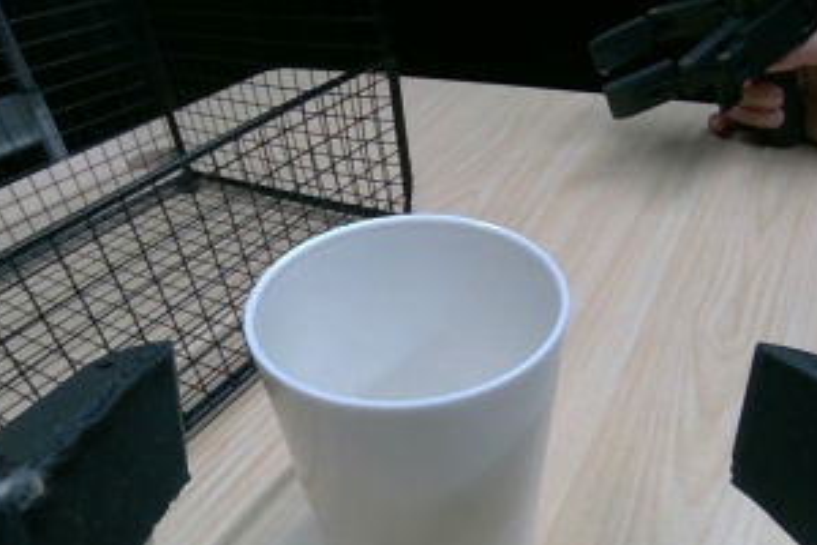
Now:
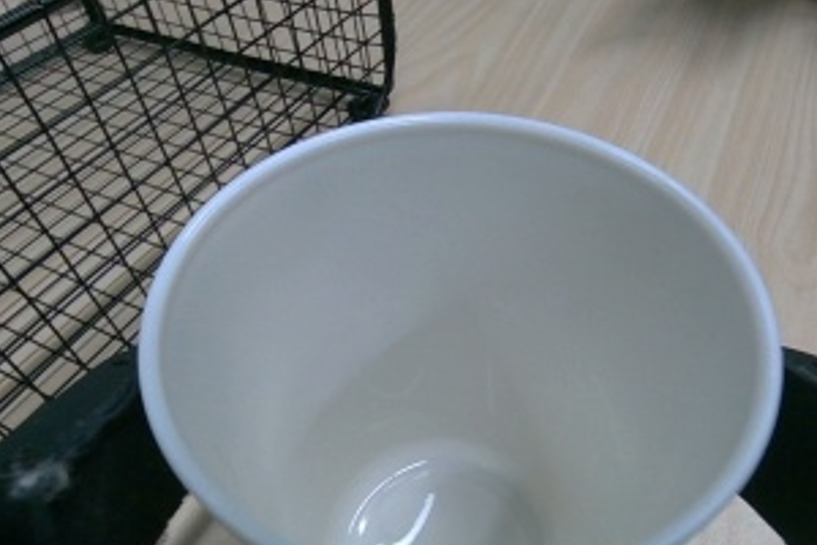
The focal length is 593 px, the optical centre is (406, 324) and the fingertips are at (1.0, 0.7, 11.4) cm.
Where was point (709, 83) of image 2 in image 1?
[664, 210]
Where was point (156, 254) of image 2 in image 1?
[213, 347]
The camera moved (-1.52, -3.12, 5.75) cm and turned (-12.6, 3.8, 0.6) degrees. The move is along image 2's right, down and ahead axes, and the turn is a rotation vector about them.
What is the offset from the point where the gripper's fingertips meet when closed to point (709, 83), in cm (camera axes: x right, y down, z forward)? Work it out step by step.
Match in image 1: (664, 210)
Lens distortion: small
Without the rotation = (664, 210) rotated by (12.6, -3.8, -0.6) degrees = (632, 69)
Disparity in x = 632 − 709 = -77 px
Pixels from centre = 632 − 406 = 226 px
Depth = (focal length × move right − pixels from centre × move ahead) / disparity = (593 × (-1.52) − 226 × 5.75) / (-77) = (-901.36 − 1299.5) / (-77) = -2200.86 / (-77) = 28.6 cm
Right of the camera ≈ 14.8 cm
Down from the camera ≈ -11.8 cm
From the fingertips = (right, down, depth) − fingertips = (14.8, -11.8, 28.6) − (1.0, 0.7, 11.4) = (13.8, -12.5, 17.2) cm
Between the fingers? no
